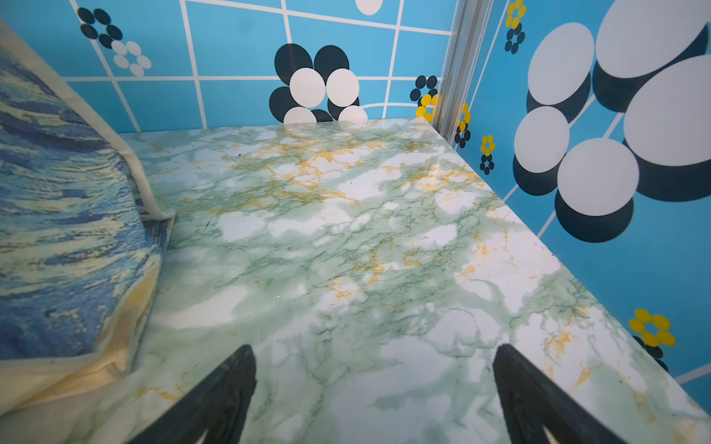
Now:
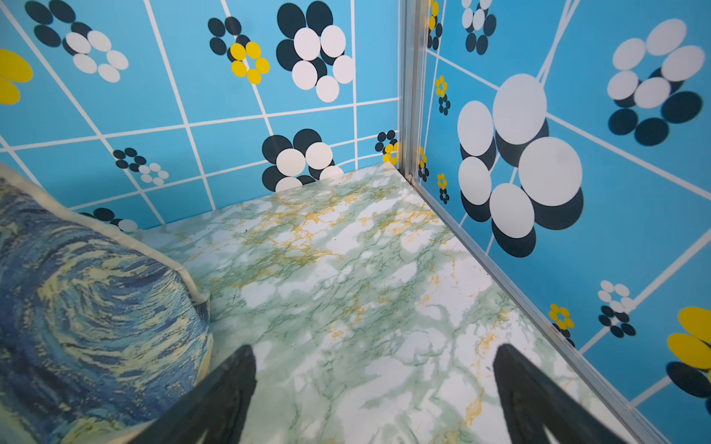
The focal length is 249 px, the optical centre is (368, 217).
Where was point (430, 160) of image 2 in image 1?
[476, 119]
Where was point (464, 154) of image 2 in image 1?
[532, 105]
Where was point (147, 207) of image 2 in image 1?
[119, 103]
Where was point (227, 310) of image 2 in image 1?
[194, 238]
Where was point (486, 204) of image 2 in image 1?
[552, 171]
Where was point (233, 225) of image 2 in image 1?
[225, 147]
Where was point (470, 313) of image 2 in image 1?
[533, 300]
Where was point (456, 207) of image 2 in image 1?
[501, 177]
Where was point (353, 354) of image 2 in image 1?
[364, 325]
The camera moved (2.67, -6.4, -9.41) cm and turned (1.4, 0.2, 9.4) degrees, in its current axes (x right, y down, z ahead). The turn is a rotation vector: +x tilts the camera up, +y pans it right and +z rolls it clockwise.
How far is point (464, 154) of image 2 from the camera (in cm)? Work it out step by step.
Match in image 1: (532, 105)
Lens distortion: small
Corrected for the turn = (532, 105) rotated by (-1.4, -0.2, -9.4) degrees = (509, 88)
Shift in y = 88 - 154 = -66 px
Pixels from centre = 88 - 217 = -129 px
Depth = (focal length * move down - pixels from centre * move ahead) / shift = (249 * (-6.4) - (-129) * (-9.41)) / (-66) = (-1593.6 - 1213.89) / (-66) = -2807.49 / (-66) = 42.5 cm
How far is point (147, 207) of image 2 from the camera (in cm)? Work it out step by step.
Match in image 1: (119, 103)
Lens distortion: small, but non-square pixels can throw off triangulation
Depth ≈ 44.6 cm
